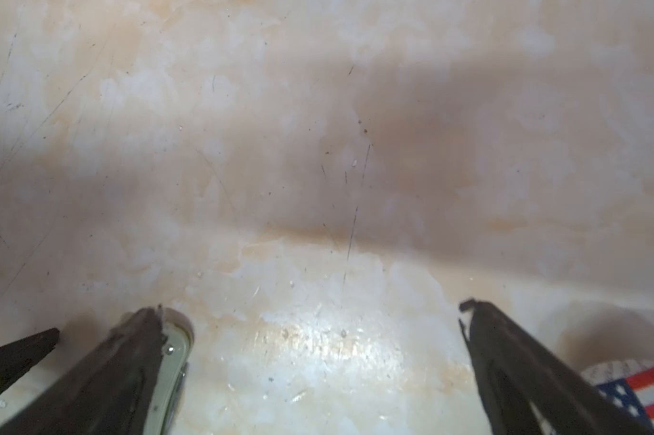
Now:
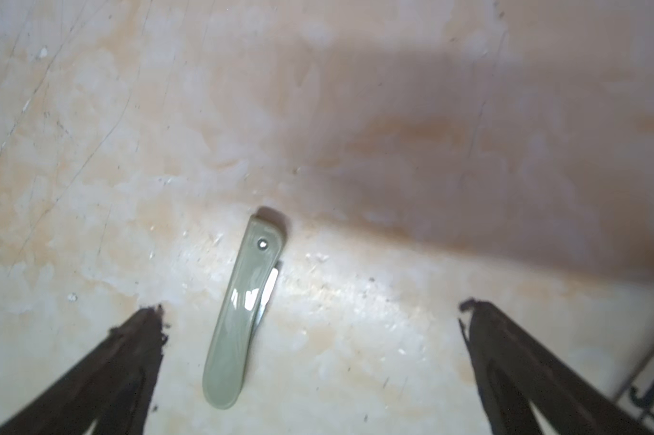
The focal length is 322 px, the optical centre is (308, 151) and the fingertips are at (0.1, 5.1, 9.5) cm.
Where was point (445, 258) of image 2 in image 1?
[334, 356]
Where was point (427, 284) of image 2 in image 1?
[320, 383]
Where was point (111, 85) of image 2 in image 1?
[44, 198]
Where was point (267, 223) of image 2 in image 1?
[175, 327]
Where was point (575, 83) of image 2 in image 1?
[431, 189]
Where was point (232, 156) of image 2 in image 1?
[145, 261]
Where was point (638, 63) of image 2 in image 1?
[482, 171]
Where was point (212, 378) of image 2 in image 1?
out of view
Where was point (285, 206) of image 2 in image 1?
[192, 309]
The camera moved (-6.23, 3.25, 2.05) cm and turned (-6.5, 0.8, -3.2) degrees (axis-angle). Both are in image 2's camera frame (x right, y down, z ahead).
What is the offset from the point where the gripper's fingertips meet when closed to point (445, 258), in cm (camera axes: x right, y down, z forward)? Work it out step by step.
In image 1: (334, 356)
Lens distortion: small
Corrected for the turn = (334, 356) rotated by (6.5, -0.8, 3.2) degrees = (318, 309)
Parallax in x = 318 - 445 = -127 px
Pixels from centre = 318 - 308 = 10 px
Depth = (focal length * move right - pixels from centre * move ahead) / parallax = (322 * (-6.23) - 10 * 2.05) / (-127) = (-2006.06 - 20.5) / (-127) = -2026.56 / (-127) = 16.0 cm
Right of the camera ~ 6.8 cm
Down from the camera ~ 5.0 cm
Offset = (right, down, depth) - fingertips = (6.8, 5.0, 16.0) - (0.1, 5.1, 9.5) = (6.7, -0.1, 6.5) cm
Between the fingers? no
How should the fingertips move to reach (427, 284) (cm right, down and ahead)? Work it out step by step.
In image 1: (320, 383)
Lens distortion: small
Corrected for the turn = (320, 383) rotated by (6.5, -0.8, 3.2) degrees = (304, 332)
Parallax in x = 304 - 427 = -123 px
Pixels from centre = 304 - 308 = -4 px
Depth = (focal length * move right - pixels from centre * move ahead) / parallax = (322 * (-6.23) - (-4) * 2.05) / (-123) = (-2006.06 - (-8.2)) / (-123) = -1997.86 / (-123) = 16.2 cm
Right of the camera ~ 6.0 cm
Down from the camera ~ 6.3 cm
Offset = (right, down, depth) - fingertips = (6.0, 6.3, 16.2) - (0.1, 5.1, 9.5) = (5.9, 1.2, 6.7) cm
Between the fingers? no
